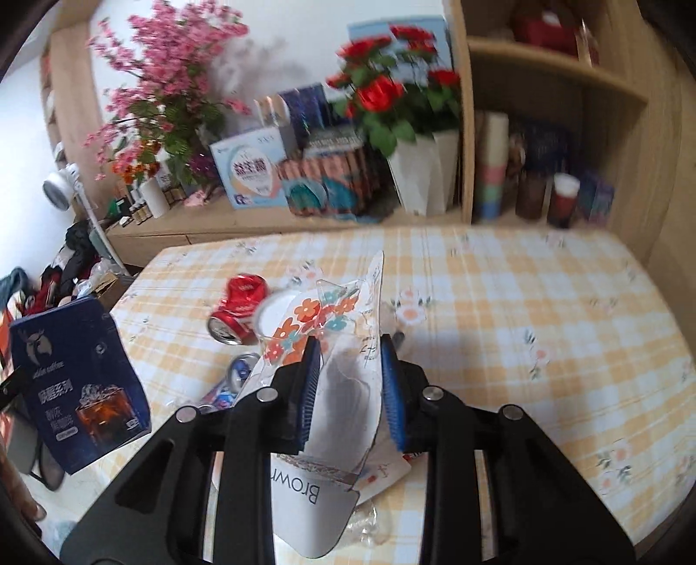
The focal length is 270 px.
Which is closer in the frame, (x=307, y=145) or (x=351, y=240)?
(x=351, y=240)

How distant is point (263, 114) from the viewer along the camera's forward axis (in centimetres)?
68.0

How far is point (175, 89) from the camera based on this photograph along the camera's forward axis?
0.61 meters

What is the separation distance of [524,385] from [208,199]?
1167 mm

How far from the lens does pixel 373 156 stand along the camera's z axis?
636 millimetres

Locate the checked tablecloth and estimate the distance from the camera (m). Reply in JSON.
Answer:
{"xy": [544, 313], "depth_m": 0.291}

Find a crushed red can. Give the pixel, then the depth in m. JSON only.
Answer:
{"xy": [238, 304], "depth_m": 0.335}

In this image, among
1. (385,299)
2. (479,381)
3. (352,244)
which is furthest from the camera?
(352,244)

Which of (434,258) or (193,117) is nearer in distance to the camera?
(434,258)

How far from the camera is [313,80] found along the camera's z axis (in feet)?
2.36

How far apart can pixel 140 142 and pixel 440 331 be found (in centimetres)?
99.1

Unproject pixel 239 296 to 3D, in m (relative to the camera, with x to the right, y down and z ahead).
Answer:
(-0.152, 0.025, 0.353)

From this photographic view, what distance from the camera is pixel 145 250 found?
1.05 metres

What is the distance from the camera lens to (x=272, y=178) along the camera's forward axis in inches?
27.56

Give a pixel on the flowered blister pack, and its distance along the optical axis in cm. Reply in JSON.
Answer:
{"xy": [344, 391], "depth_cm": 11.7}

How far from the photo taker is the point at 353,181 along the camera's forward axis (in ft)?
1.84

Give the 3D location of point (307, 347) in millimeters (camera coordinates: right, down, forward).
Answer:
(-18, 30, 111)

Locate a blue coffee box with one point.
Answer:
[83,387]

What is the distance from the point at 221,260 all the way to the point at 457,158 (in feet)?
1.78

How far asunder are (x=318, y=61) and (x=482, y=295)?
858mm

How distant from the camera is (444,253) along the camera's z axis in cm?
42.2
